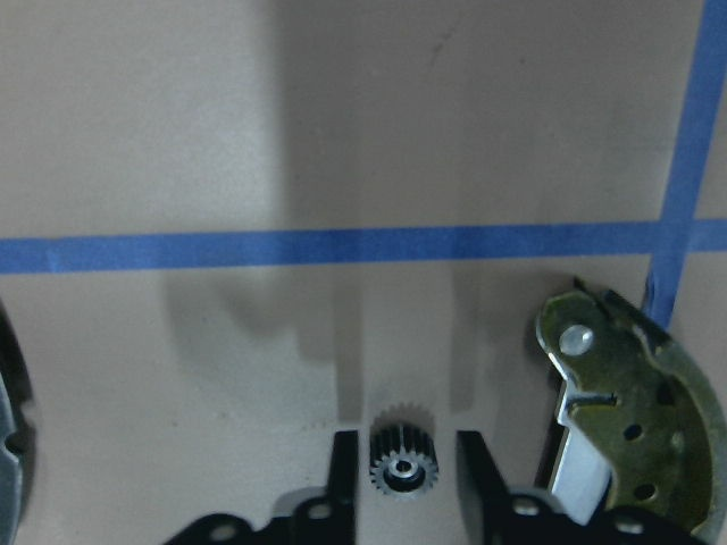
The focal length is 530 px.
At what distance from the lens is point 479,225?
14.5 cm

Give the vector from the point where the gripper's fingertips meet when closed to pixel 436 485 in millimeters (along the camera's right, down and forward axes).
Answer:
(12, 15, 21)

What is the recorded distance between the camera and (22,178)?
0.130 meters

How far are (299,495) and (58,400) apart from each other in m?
0.081

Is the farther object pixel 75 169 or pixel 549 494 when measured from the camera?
pixel 549 494

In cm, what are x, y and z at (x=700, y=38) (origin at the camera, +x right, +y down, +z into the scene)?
(8.3, -5.9, 13.1)

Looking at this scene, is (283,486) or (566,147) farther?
(283,486)

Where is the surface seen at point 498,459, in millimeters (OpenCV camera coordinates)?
(45, 63, 179)

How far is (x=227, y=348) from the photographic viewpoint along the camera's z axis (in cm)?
15.3

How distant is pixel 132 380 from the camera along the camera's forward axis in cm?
15.5

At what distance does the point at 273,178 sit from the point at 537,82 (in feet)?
0.233

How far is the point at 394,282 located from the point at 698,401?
0.278 feet

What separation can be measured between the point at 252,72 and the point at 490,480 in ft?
0.370

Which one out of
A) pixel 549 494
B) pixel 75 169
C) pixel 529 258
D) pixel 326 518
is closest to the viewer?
pixel 326 518

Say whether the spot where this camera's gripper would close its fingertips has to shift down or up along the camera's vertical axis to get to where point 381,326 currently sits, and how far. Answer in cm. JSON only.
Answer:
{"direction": "up", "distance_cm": 4.2}

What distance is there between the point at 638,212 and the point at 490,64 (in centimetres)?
6.1

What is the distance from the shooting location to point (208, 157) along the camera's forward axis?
0.433 ft

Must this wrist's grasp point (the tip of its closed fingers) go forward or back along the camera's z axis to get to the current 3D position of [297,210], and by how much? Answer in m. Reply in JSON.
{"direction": "back", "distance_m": 0.021}

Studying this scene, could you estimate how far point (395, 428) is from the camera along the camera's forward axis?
169 millimetres

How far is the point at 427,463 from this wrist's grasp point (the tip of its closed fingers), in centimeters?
0.8

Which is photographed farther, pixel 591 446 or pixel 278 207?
pixel 591 446

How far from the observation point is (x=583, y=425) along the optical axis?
0.509ft

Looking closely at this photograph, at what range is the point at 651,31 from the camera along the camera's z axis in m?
0.129

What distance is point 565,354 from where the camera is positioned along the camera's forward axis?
0.143 meters

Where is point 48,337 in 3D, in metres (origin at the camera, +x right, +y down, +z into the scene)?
(-0.089, 0.018, 0.147)

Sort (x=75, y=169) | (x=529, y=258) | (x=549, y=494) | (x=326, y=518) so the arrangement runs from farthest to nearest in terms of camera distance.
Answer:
(x=549, y=494) > (x=529, y=258) > (x=75, y=169) > (x=326, y=518)

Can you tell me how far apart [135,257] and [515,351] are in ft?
0.370
